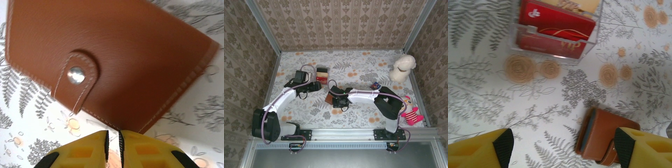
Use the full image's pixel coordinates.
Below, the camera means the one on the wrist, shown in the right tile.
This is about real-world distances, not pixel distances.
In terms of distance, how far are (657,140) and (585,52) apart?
137 millimetres

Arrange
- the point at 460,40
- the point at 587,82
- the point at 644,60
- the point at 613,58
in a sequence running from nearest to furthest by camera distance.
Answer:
1. the point at 460,40
2. the point at 587,82
3. the point at 613,58
4. the point at 644,60

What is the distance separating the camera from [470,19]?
158mm

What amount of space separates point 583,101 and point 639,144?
0.149 m

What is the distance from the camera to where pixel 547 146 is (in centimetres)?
18.9

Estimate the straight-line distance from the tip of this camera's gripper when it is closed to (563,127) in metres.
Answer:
0.110

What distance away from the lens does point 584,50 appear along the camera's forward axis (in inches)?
7.14

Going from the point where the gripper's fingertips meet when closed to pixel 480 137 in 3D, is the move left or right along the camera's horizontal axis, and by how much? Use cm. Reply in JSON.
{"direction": "left", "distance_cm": 4.7}

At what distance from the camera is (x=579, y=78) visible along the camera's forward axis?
213 millimetres

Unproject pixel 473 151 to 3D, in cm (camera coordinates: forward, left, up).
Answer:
(7.1, 4.6, -3.6)

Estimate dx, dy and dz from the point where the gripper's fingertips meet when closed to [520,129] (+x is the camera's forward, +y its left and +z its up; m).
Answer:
(0.082, 0.055, -0.024)

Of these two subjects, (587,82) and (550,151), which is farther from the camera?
(587,82)

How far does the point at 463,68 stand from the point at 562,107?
0.132 m

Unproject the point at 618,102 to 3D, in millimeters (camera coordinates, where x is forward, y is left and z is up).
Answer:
(243, -102, -33)

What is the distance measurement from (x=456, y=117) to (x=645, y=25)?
354 mm

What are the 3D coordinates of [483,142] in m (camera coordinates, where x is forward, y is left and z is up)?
(0.071, 0.040, -0.030)

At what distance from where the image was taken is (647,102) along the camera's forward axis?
0.896ft

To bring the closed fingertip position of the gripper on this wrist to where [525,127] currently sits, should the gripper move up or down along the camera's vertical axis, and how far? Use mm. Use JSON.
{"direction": "down", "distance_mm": 23}

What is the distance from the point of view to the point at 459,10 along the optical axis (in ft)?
0.507

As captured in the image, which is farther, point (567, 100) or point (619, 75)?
point (619, 75)

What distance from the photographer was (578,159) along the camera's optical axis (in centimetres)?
20.7

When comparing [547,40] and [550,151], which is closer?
[547,40]

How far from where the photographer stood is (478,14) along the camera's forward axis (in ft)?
0.530

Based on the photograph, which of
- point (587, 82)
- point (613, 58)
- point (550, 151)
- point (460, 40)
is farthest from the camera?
point (613, 58)

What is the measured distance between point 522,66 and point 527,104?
0.051 m

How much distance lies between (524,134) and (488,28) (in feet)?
0.461

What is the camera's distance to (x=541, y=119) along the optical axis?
188mm
